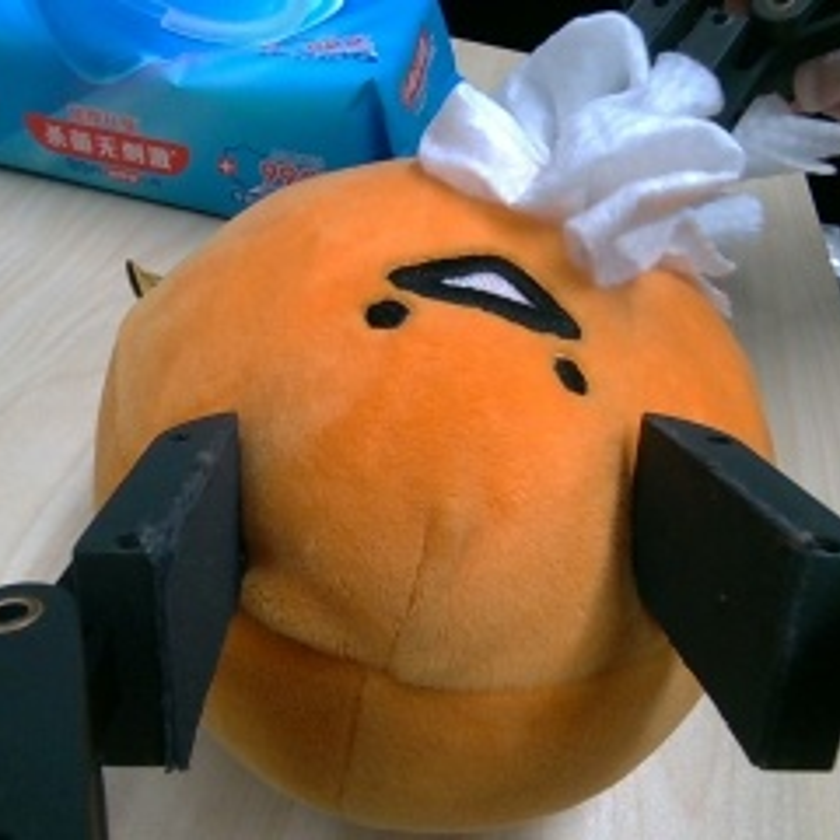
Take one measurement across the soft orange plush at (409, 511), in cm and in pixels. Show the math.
Actual size ~ 8.8 cm
Edges: (291, 791), (534, 217)
Size in the image = sqrt((534 - 291)**2 + (791 - 217)**2) = 623 px
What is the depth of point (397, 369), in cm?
9.2
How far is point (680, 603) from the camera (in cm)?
8.6
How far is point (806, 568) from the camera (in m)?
0.07
